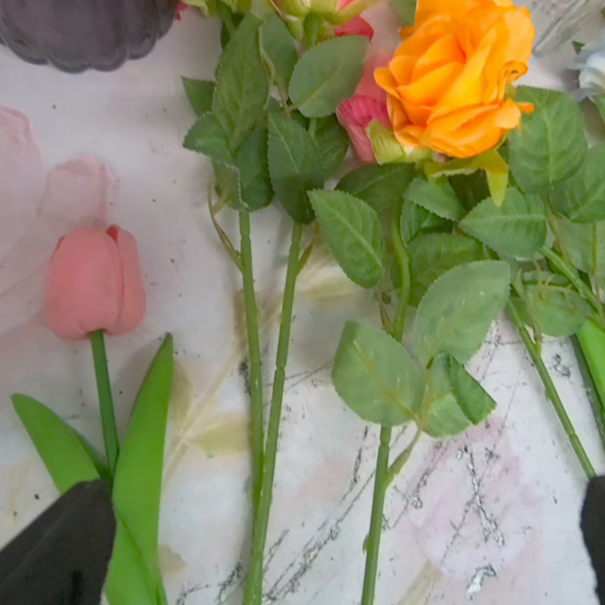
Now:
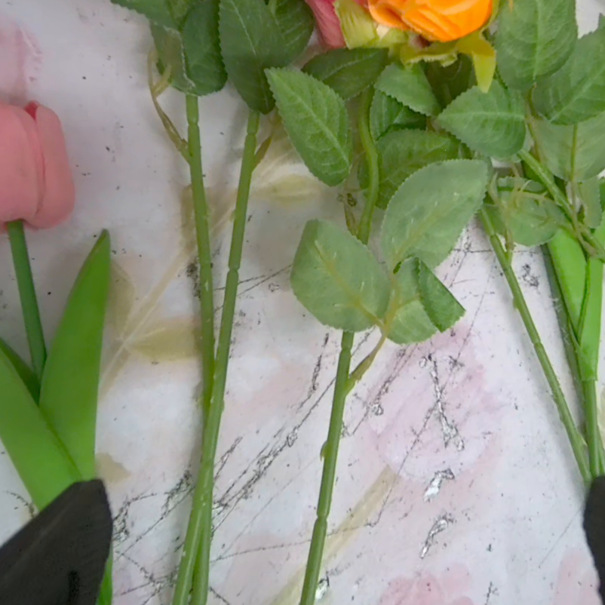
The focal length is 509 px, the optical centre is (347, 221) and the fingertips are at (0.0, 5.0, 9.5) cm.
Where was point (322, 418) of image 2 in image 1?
[363, 511]
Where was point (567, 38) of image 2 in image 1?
[578, 149]
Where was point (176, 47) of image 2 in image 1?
[233, 177]
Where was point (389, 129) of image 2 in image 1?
[418, 233]
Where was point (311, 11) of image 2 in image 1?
[346, 133]
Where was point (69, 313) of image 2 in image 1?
[137, 409]
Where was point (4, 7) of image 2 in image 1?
[91, 146]
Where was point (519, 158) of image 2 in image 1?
[541, 254]
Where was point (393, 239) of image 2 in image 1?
[425, 337]
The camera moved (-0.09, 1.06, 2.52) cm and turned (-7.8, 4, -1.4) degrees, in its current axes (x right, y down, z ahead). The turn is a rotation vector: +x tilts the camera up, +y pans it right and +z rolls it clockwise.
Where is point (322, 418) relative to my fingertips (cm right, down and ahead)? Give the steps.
In image 1: (363, 511)
Lens distortion: small
With the camera's turn undone = (363, 511) rotated by (7.8, -4, 1.4) degrees = (322, 425)
Disparity in y = 425 − 418 = 7 px, too small to triangulate
Depth ≈ 22.0 cm
Right of the camera ≈ -1.1 cm
Down from the camera ≈ 8.0 cm
From the fingertips = (right, down, depth) − fingertips = (-1.1, 8.0, 22.0) − (0.0, 5.0, 9.5) = (-1.1, 3.0, 12.5) cm
Would the fingertips close on that exact spot? no
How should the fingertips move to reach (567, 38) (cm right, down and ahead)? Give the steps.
In image 1: (578, 149)
Lens distortion: small, but non-square pixels can throw off triangulation
Depth ≈ 23.0 cm
Right of the camera ≈ 10.0 cm
Down from the camera ≈ -7.7 cm
From the fingertips = (right, down, depth) − fingertips = (10.0, -7.7, 23.0) − (0.0, 5.0, 9.5) = (10.0, -12.7, 13.5) cm
Would the fingertips close on that exact spot? no
